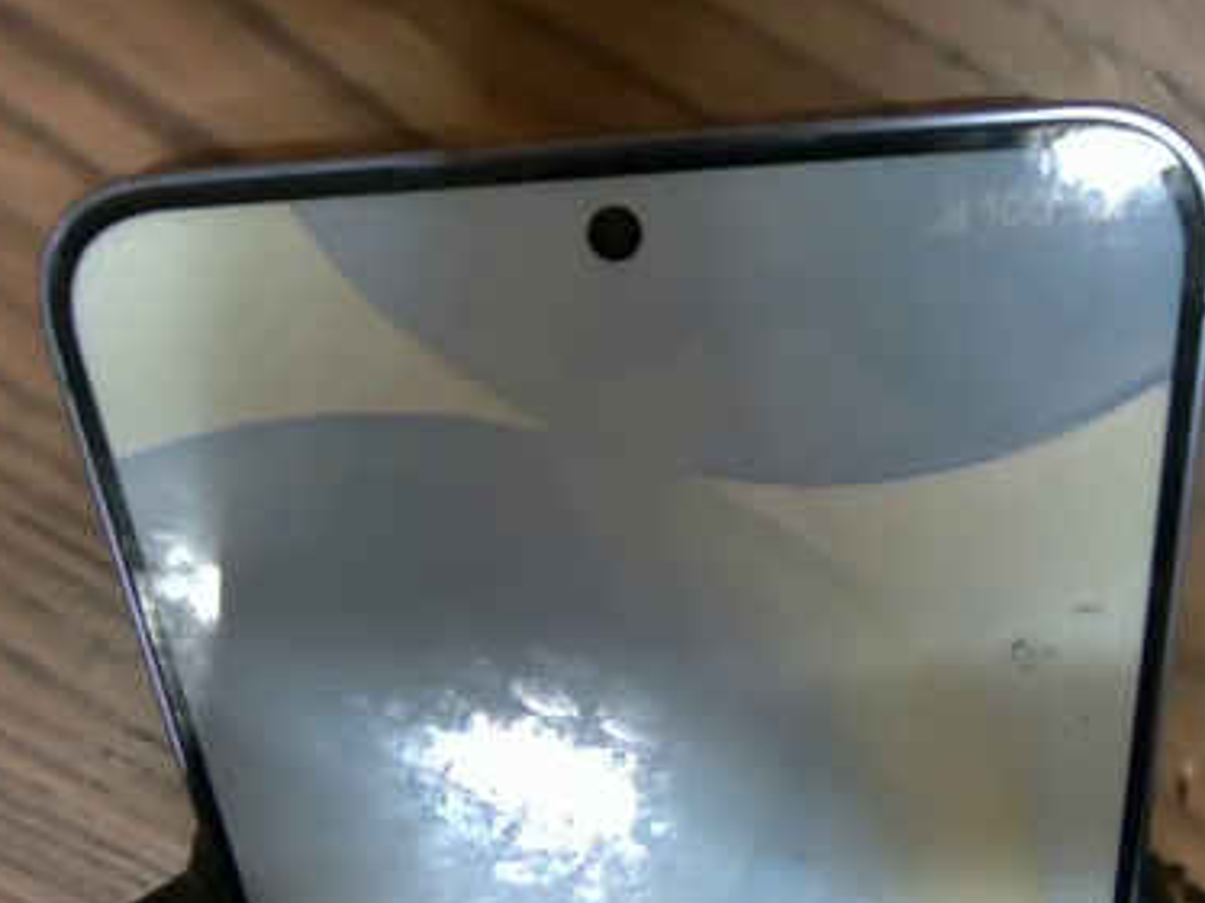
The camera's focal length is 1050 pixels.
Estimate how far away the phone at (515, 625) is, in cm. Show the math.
Real span ≈ 7.7 cm
Edges: (142, 633), (1170, 613)
Span in pixels = √((1170 − 142)² + (633 − 613)²) = 1028 px
Depth = focal length × real span / span in pixels = 1050 × 7.7 / 1028 = 7.9 cm
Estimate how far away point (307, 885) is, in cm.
8.8
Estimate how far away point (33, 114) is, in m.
0.07
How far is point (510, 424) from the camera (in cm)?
7.2
